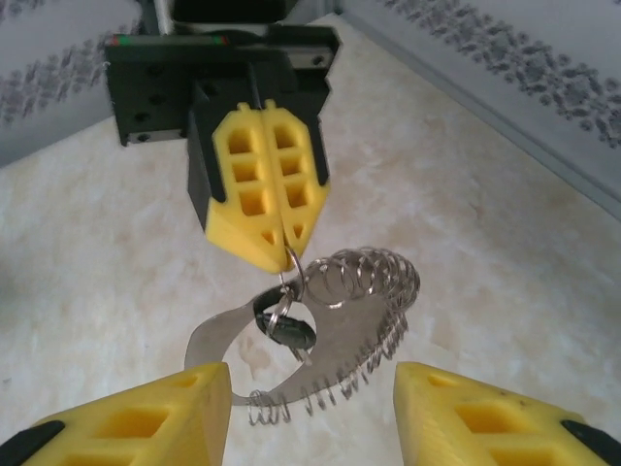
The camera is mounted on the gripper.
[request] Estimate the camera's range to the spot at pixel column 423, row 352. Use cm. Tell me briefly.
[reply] Roughly 38 centimetres from the viewpoint.
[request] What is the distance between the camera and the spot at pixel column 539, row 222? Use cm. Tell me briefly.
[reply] Roughly 44 centimetres from the viewpoint.
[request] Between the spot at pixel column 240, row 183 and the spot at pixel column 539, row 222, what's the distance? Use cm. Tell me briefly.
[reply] Just about 42 centimetres.
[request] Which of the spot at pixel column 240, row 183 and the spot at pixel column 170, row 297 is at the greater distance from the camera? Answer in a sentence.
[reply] The spot at pixel column 170, row 297, it's more distant.
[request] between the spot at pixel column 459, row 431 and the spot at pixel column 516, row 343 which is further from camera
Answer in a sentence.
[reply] It would be the spot at pixel column 516, row 343.
